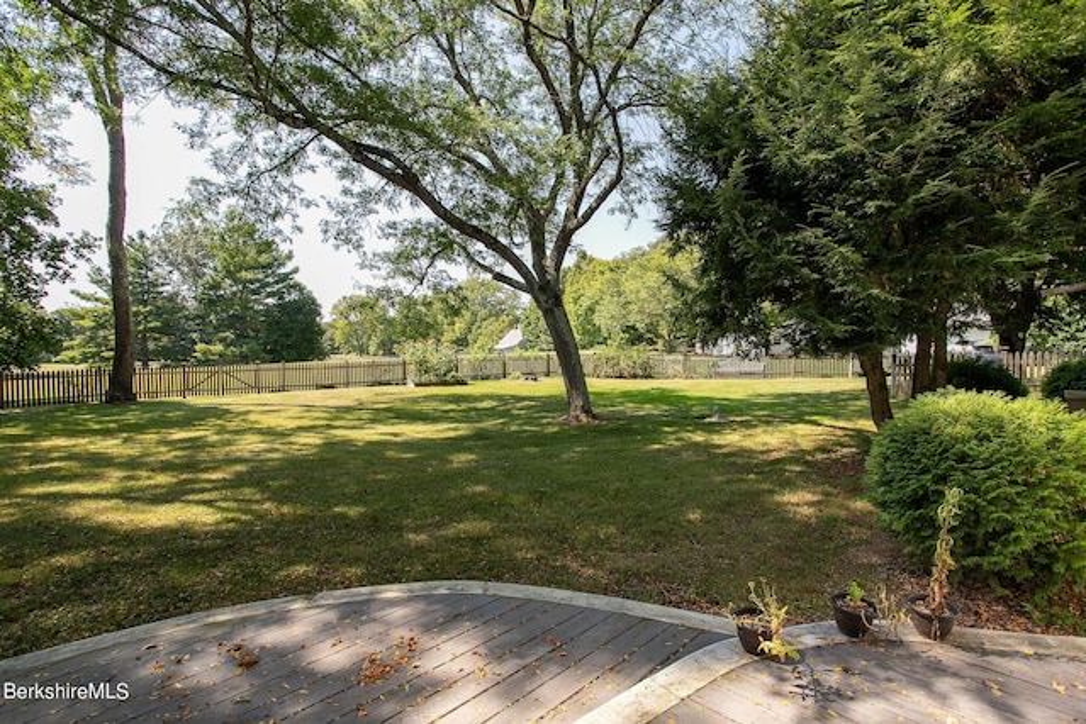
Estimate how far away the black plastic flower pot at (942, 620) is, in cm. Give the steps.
Edges: (906, 612), (959, 612)
Physical span ≈ 23.9 cm
Span in pixels = 959 − 906 = 53 px
Focal length ≈ 540 px
Distance = focal length × physical span ÷ span in pixels = 540 × 23.9 ÷ 53 = 243.5 cm
